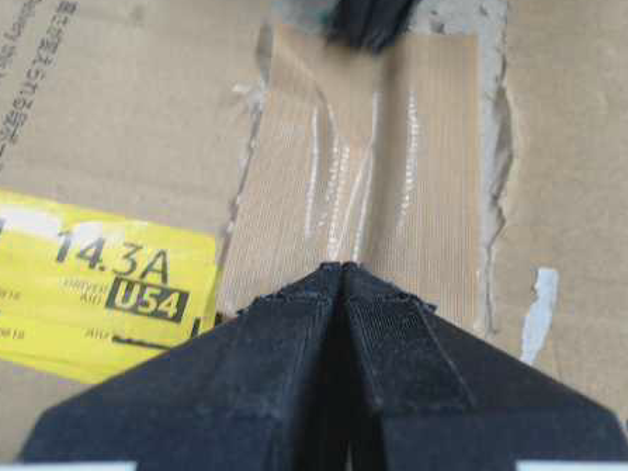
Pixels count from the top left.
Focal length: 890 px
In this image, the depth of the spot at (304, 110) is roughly 16 centimeters.
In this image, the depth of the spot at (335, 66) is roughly 17 centimeters.
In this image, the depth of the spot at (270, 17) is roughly 17 centimeters.
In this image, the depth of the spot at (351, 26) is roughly 17 centimeters.
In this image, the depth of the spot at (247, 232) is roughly 15 centimeters.
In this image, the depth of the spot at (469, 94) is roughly 16 centimeters.
